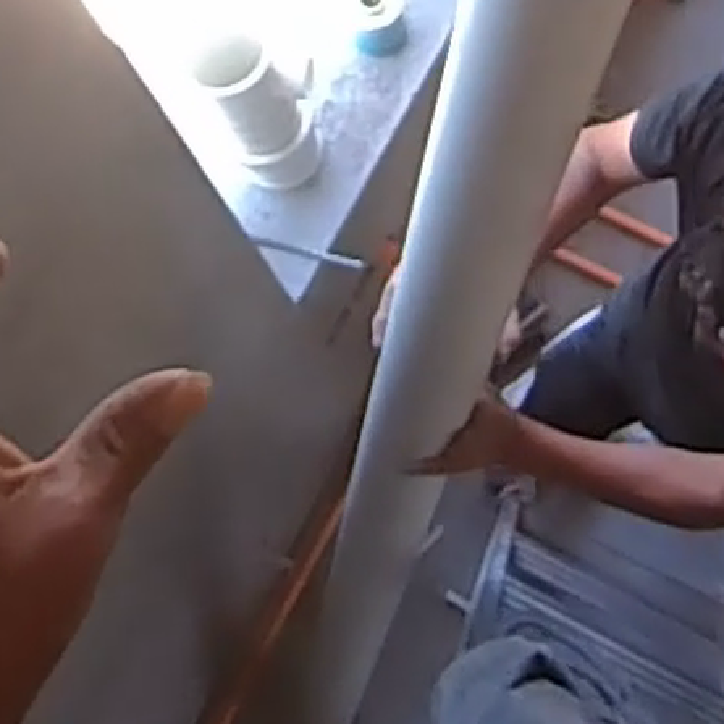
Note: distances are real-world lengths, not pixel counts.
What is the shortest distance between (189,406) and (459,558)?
2.162 metres

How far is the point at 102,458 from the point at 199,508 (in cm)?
158.6

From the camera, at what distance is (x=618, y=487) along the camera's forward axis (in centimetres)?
134.0

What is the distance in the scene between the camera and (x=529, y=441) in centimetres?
134.3

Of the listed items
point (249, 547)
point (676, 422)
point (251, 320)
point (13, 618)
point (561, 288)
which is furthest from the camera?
point (561, 288)

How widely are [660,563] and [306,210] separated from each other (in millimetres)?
1132

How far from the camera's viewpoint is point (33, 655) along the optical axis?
1.186 ft

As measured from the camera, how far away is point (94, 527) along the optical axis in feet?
1.200

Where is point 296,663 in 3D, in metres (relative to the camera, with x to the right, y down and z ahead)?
(-0.119, 0.568, 2.422)

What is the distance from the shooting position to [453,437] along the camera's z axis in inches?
51.51

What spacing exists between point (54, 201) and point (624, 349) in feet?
3.043

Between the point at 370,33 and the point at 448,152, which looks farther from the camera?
the point at 370,33

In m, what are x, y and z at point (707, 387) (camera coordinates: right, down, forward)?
(0.413, 0.031, 1.455)

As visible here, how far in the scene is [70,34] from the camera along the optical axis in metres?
0.866

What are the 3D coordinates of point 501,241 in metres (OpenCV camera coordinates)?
(0.112, -0.097, 0.982)

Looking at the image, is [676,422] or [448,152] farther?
[676,422]

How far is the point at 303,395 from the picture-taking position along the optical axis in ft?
6.406

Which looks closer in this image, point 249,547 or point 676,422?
point 676,422

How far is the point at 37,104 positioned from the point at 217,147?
1.007 metres

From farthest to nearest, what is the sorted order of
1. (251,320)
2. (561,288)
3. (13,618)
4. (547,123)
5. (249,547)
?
(561,288)
(249,547)
(251,320)
(547,123)
(13,618)

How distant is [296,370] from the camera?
6.255ft

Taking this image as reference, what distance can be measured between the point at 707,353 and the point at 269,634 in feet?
4.224

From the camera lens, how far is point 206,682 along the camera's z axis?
223.0cm
